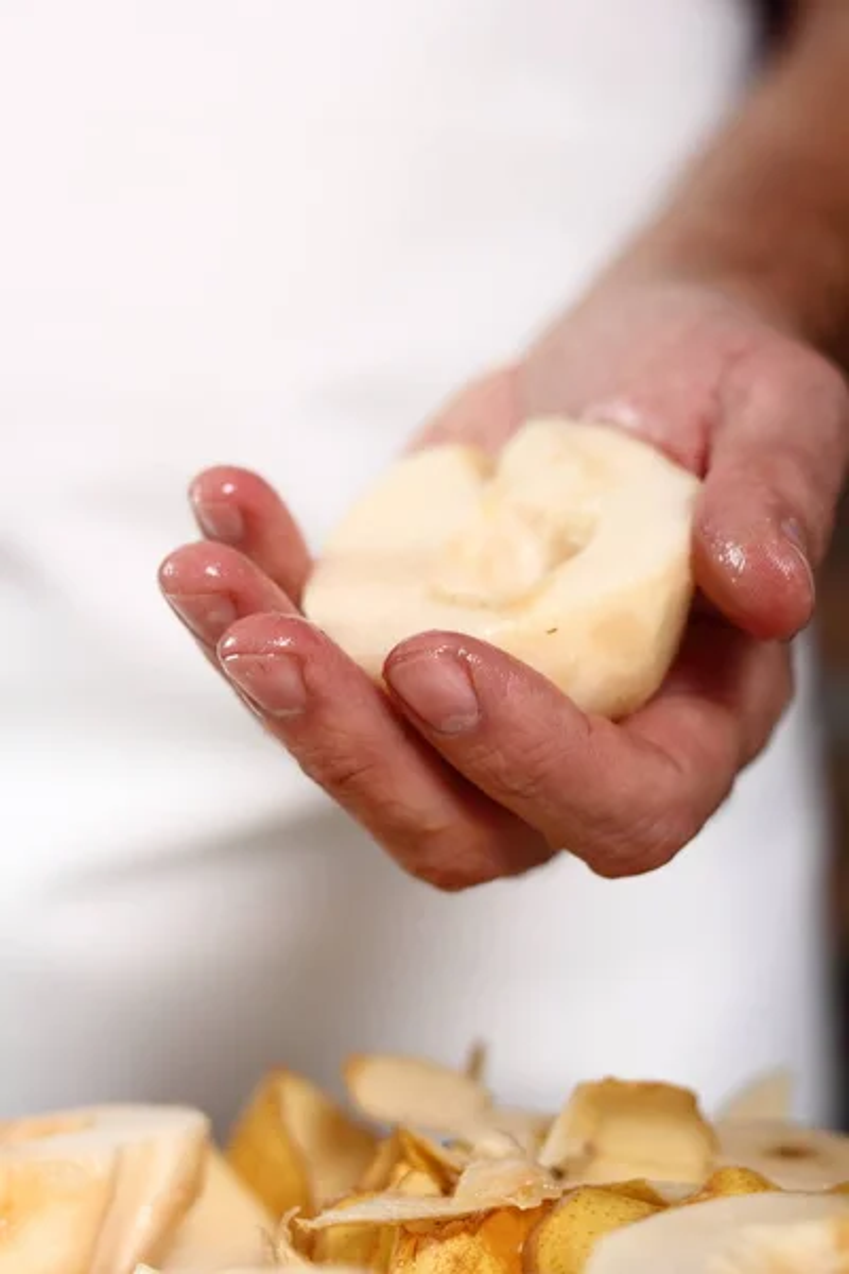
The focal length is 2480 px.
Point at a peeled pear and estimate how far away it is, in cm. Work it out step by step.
Location: (521, 559)
Edges: (321, 559), (686, 559)
Apparent span = 686 - 321 = 365 px
True span: about 7.0 cm
Depth = focal length * true span / apparent span = 2480 * 7.0 / 365 = 47.6 cm
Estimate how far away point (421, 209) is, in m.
0.613
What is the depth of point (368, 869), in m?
0.617
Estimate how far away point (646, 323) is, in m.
0.528
